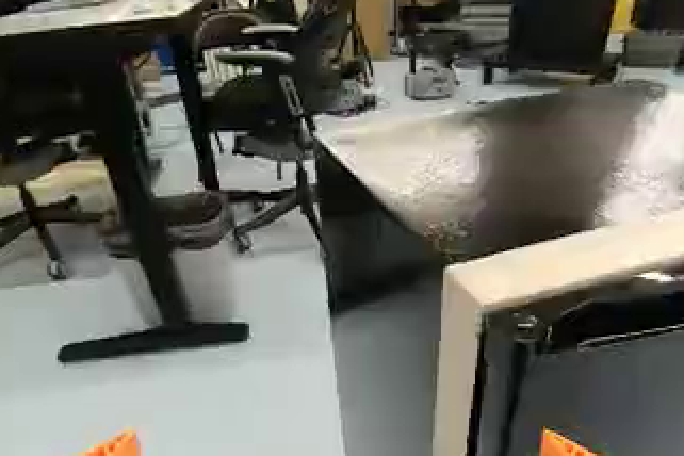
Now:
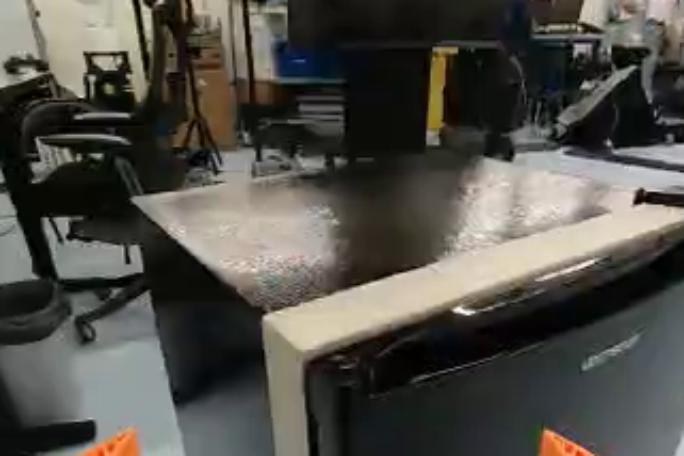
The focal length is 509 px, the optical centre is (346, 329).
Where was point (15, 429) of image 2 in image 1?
[187, 323]
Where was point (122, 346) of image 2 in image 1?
[272, 256]
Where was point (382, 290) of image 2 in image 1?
[567, 249]
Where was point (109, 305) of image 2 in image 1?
[264, 218]
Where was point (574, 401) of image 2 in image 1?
out of view
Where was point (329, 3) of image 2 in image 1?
out of view
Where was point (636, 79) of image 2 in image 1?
out of view
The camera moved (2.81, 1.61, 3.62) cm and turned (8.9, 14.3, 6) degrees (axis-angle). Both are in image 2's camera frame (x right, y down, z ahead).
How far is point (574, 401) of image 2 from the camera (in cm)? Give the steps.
Same point in image 1: out of view, so can't triangulate
Estimated depth ≈ 36.7 cm
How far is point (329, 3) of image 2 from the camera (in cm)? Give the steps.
Same point in image 1: out of view, so can't triangulate
Estimated depth ≈ 362.1 cm
